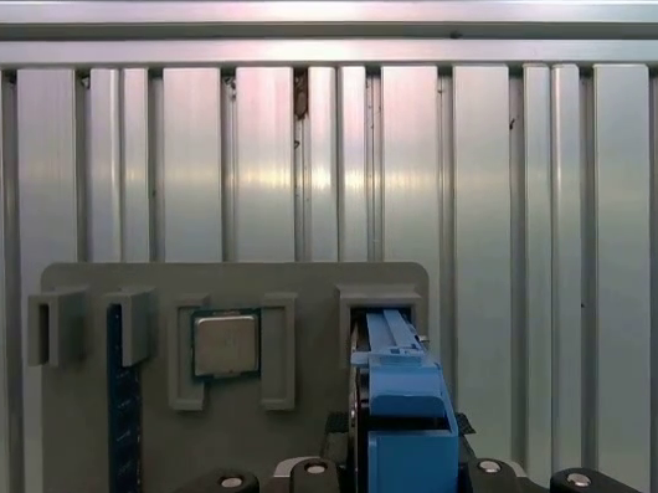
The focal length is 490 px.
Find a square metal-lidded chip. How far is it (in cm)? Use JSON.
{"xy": [224, 337], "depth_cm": 25.4}
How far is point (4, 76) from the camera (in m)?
0.27
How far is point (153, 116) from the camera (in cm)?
27.4
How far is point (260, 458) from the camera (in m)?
0.26
